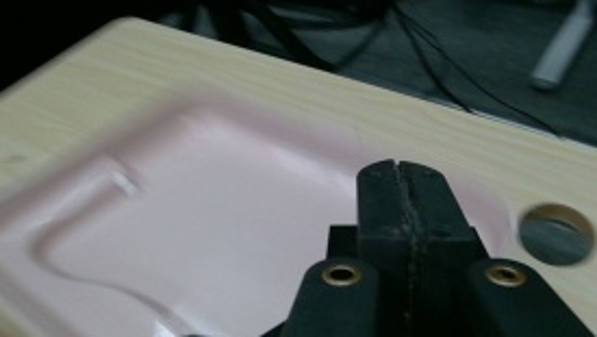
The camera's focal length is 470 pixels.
the lid located at [200, 205] observed depth:
370 millimeters.
the spot at [348, 38] or the spot at [144, 42] nearer camera:
The spot at [144, 42].
the lid located at [200, 205] → the spot at [272, 255] length:
79 millimeters.
camera range to the spot at [548, 216]:
305 millimeters.
the spot at [61, 311] / the spot at [311, 3] distance:
1548 millimeters.
viewer distance to the spot at [456, 155]:
349 millimeters.
larger camera distance the spot at [61, 311] or the spot at [311, 3]:
The spot at [311, 3].
